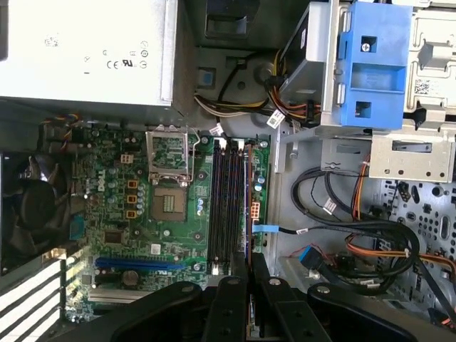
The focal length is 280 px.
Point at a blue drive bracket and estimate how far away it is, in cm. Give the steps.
Position in the image: (372, 53)
Edges: (338, 62), (406, 68)
Apparent span = √((406 - 338)² + (68 - 62)²) = 68 px
True span ≈ 4.5 cm
Depth = focal length × true span / apparent span = 280 × 4.5 / 68 = 18.5 cm
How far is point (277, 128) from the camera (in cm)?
35.0
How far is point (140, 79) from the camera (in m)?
0.197
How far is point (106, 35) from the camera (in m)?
0.195
